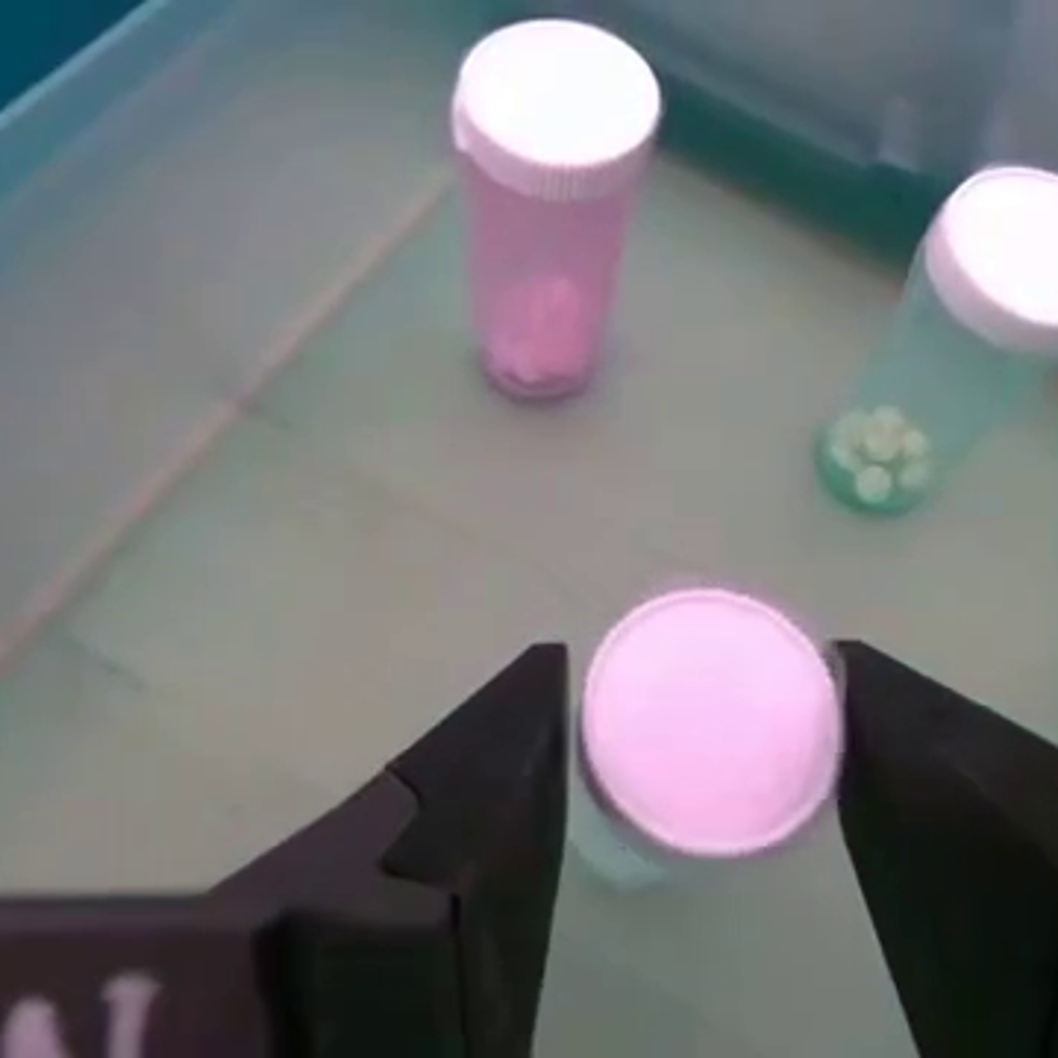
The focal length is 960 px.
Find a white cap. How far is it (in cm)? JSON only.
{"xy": [556, 86], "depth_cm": 12.7}
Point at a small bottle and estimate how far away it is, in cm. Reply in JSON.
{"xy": [1021, 280], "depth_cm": 12.3}
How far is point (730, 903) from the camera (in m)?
0.146
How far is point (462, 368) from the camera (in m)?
0.177
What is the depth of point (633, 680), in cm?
9.5
